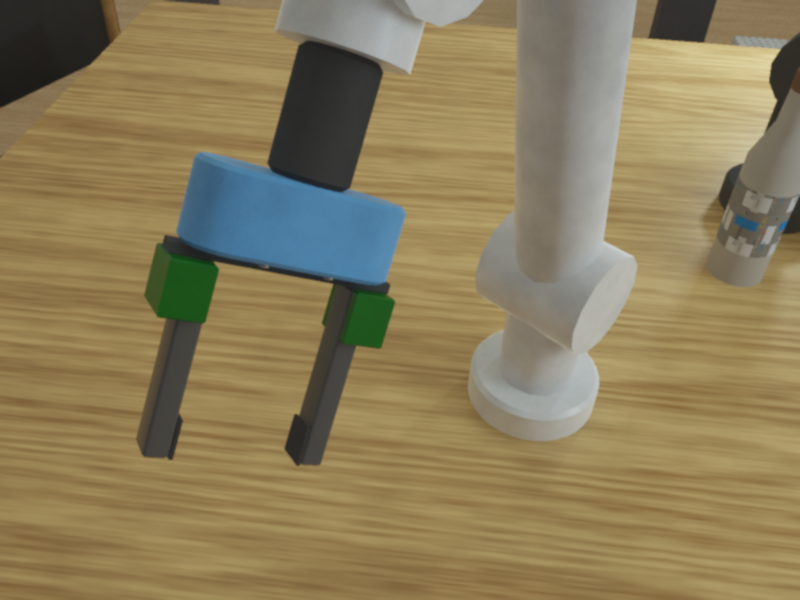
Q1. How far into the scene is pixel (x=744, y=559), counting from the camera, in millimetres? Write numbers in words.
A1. Five hundred eighty-six millimetres.

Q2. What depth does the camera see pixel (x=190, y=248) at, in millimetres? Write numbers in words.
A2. Three hundred fifty-five millimetres.

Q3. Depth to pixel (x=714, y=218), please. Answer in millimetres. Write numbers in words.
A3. Nine hundred thirty-one millimetres.

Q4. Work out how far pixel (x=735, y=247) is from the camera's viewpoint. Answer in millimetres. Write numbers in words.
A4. Eight hundred nine millimetres.

